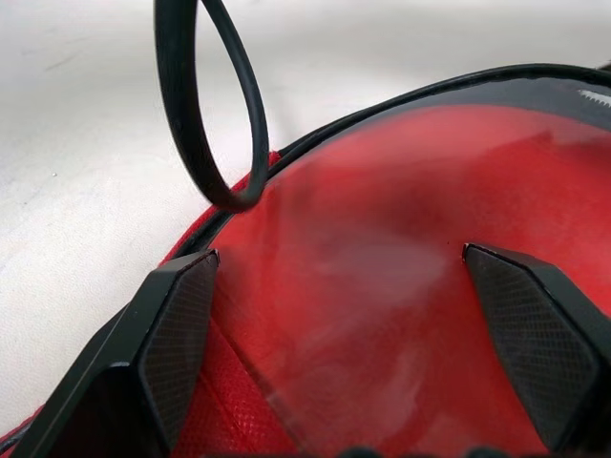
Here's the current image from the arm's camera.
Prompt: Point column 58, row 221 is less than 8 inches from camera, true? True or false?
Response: True

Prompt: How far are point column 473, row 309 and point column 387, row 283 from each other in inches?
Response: Approximately 0.9 inches

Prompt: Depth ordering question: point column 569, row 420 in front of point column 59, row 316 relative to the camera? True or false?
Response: True

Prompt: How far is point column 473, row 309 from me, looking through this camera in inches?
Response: Approximately 3.8 inches

